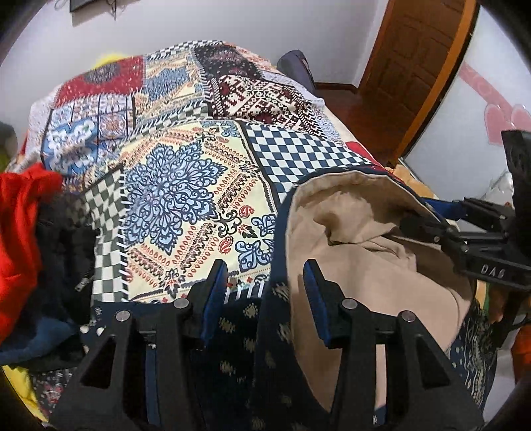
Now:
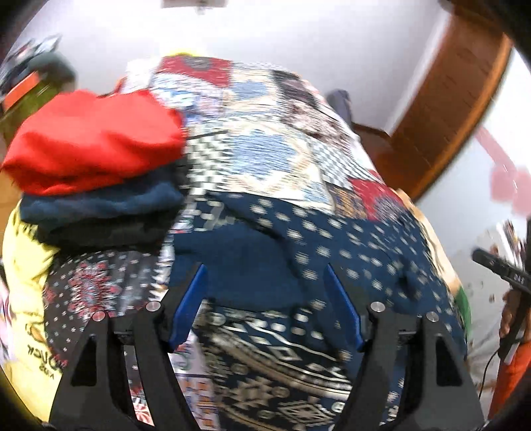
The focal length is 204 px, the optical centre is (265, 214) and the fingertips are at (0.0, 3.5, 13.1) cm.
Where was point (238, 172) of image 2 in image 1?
[137, 240]
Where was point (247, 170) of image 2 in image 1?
[147, 232]
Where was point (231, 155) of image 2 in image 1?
[129, 206]
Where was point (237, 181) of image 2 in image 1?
[137, 258]
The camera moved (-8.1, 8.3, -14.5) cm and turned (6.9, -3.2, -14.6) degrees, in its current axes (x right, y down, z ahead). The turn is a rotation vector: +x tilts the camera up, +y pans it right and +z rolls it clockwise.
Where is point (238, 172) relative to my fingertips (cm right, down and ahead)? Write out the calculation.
Match in image 1: (137, 240)
Lens distortion: too large to triangulate
Depth by eye ≈ 32.6 cm
Right of the camera = (x - centre x) * depth / focal length = (238 - 265) * 32.6 / 204 = -4.3 cm
Down from the camera = (y - centre y) * depth / focal length = (172 - 214) * 32.6 / 204 = -6.7 cm
From the fingertips = (right, down, depth) - fingertips = (-4.3, -6.7, 32.6) - (0.0, 3.5, 13.1) = (-4.3, -10.2, 19.5) cm
Between the fingers? no
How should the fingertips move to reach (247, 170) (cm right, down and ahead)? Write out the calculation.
Match in image 1: (147, 232)
Lens distortion: too large to triangulate
Depth by eye ≈ 32.8 cm
Right of the camera = (x - centre x) * depth / focal length = (247 - 265) * 32.8 / 204 = -2.9 cm
Down from the camera = (y - centre y) * depth / focal length = (170 - 214) * 32.8 / 204 = -7.1 cm
From the fingertips = (right, down, depth) - fingertips = (-2.9, -7.1, 32.8) - (0.0, 3.5, 13.1) = (-2.9, -10.6, 19.7) cm
Between the fingers? no
